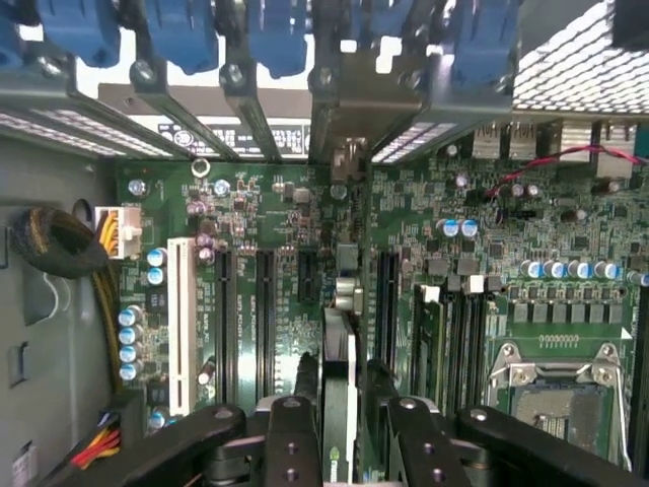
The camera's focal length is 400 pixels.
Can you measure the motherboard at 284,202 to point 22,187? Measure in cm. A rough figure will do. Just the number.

11

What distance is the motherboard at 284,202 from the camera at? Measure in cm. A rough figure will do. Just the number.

20

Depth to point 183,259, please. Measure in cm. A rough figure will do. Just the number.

19

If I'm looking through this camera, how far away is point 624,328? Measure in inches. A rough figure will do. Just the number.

8

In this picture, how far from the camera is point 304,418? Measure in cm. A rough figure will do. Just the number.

10

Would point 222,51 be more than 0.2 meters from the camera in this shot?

no

